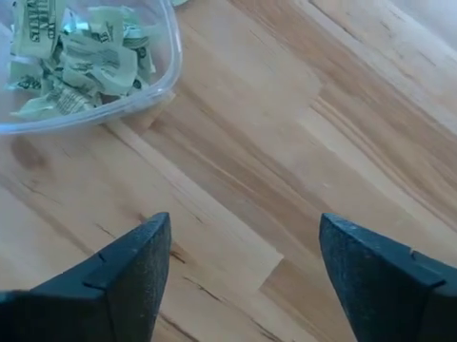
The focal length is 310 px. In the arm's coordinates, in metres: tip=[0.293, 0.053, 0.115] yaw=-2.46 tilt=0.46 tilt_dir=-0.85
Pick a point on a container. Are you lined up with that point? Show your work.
Container: pixel (63, 57)
Spot straight below the gripper: (238, 212)
Error right in the image ≈ -0.123 m
Error up in the image ≈ 0.109 m
Image right, in the arm's axes = (cos(yaw), sin(yaw)) = (cos(-2.46), sin(-2.46)) = (-0.777, -0.630)
Image up, in the arm's axes = (-sin(yaw), cos(yaw)) = (0.630, -0.777)
Move = error right × image right + error up × image up = -0.123 × (-0.777, -0.630) + 0.109 × (0.630, -0.777) = (0.164, -0.007) m
Target = tip + move = (0.293, 0.053) + (0.164, -0.007) = (0.457, 0.046) m
Length of the move = √(0.164² + (-0.007)²) = 0.164 m
Lined up (within 0.02 m)? 0.164 ≥ 0.02, so no
